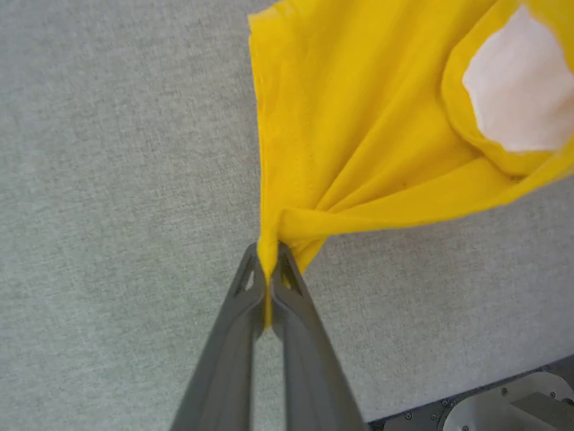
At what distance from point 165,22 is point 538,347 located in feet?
0.768

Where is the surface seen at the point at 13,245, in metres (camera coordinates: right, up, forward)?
(-0.114, -0.012, 0.115)

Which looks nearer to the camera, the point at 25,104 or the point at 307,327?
the point at 307,327

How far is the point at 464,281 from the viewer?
0.133 m

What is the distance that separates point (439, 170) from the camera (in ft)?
0.404

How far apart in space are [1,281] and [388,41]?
0.617 ft

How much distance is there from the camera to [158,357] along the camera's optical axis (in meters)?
0.121

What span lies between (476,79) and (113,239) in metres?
0.161

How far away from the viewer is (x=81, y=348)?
117 mm

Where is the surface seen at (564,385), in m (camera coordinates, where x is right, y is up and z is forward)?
(0.336, -0.205, 0.333)

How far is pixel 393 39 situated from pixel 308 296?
0.109m

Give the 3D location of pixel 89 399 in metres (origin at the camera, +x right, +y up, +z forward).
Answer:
(-0.086, -0.080, 0.118)

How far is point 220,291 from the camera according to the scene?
0.402 feet

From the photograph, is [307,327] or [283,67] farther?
[283,67]

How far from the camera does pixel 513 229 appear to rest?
0.133 meters

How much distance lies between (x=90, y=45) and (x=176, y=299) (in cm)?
11.4

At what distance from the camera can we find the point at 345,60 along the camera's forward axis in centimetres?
11.8

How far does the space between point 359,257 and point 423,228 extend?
0.031 metres

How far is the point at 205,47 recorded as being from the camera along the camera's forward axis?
0.123m

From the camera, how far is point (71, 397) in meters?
0.117

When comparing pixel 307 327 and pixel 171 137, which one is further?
pixel 171 137
